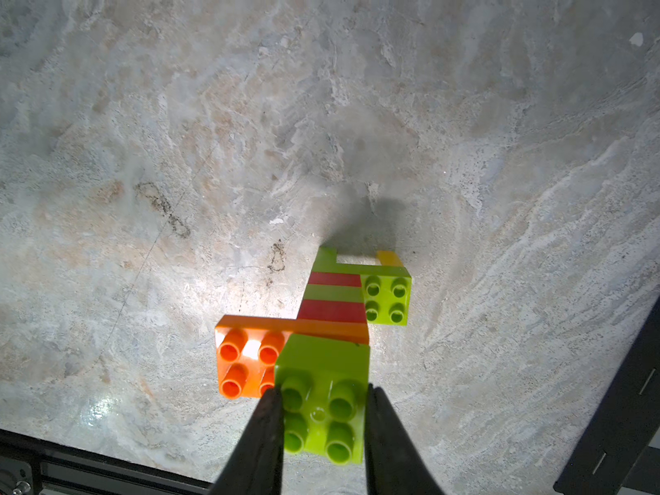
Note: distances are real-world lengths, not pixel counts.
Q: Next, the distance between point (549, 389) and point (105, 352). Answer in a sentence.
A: A straight line from point (549, 389) to point (105, 352) would be 423mm long.
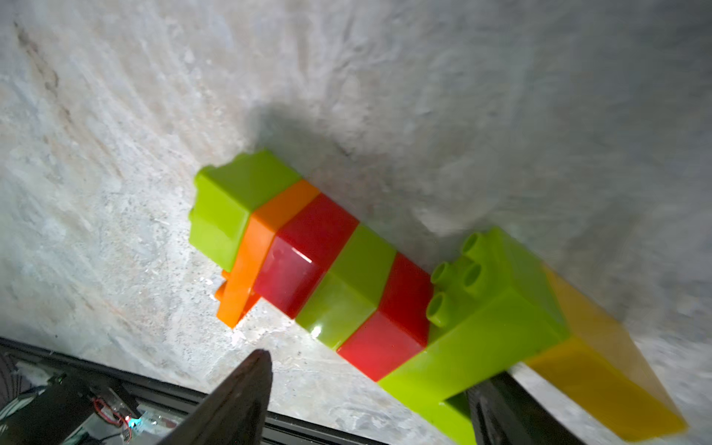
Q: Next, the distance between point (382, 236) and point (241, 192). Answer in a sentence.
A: A straight line from point (382, 236) to point (241, 192) would be 53mm long.
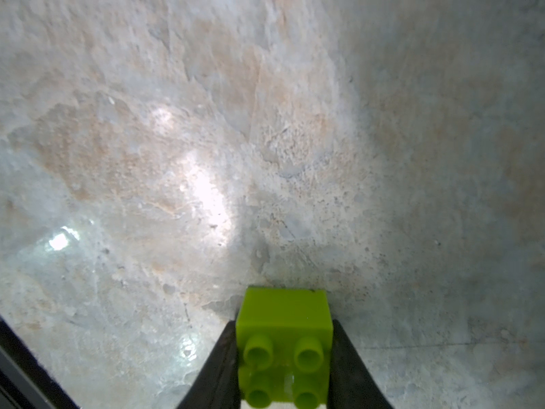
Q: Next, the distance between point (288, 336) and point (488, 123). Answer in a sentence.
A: A straight line from point (288, 336) to point (488, 123) would be 92mm long.
